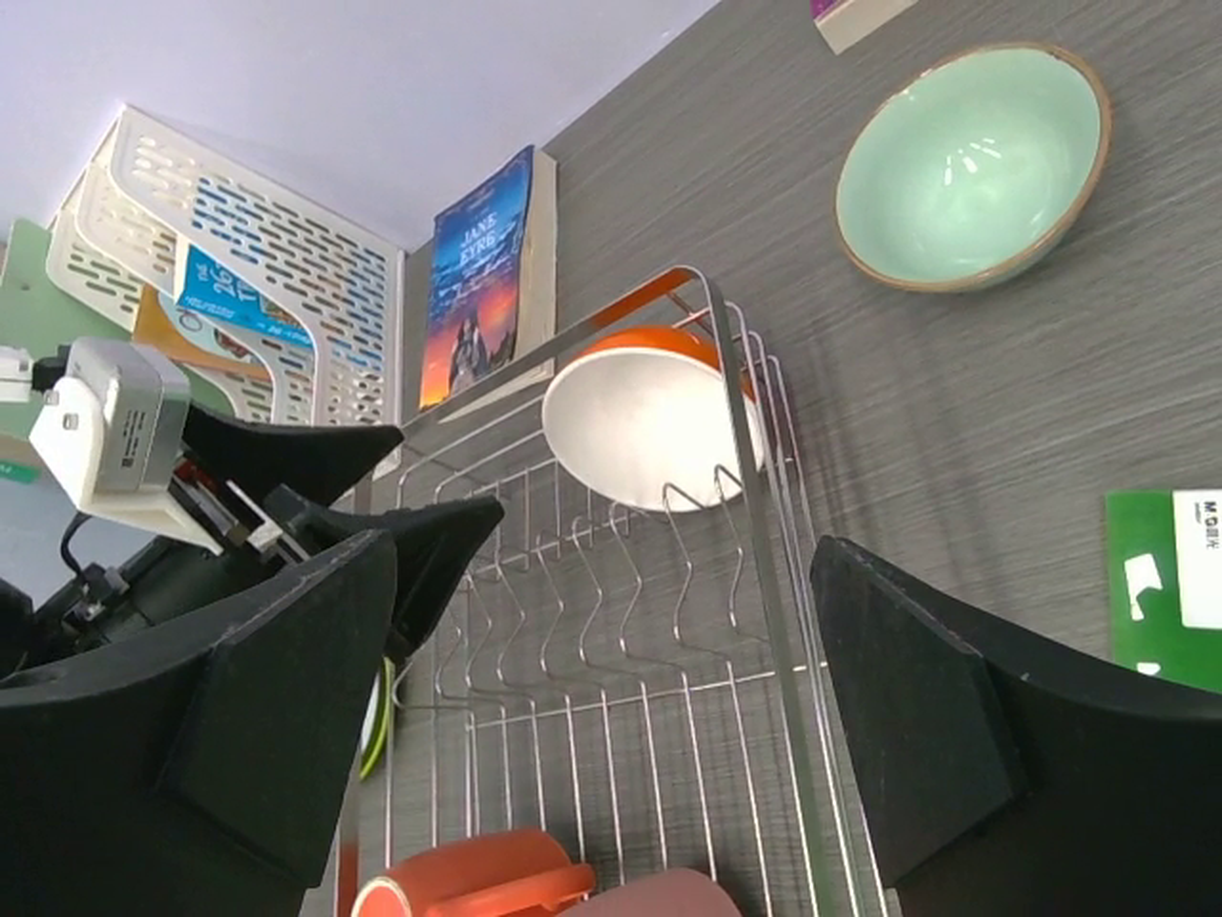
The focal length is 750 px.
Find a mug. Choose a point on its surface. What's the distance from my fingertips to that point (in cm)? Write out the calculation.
Where the fingertips would meet: at (599, 548), depth ~ 14.9 cm
Mug: at (510, 870), depth ~ 39.8 cm
Ahead = object depth - fingertip depth = 39.8 - 14.9 = 24.9 cm
Right of the fingertips ~ -5.2 cm
Down from the fingertips ~ 20.3 cm
Straight-line distance = sqrt(ahead**2 + right**2 + down**2) = sqrt(24.9**2 + (-5.2)**2 + 20.3**2) = 32.5 cm
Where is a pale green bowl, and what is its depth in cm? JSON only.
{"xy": [974, 170], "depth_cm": 36.8}
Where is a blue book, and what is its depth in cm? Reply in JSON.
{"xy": [493, 239], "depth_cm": 63.8}
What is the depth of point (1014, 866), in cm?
7.5
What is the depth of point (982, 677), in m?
0.081
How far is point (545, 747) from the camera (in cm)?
49.8
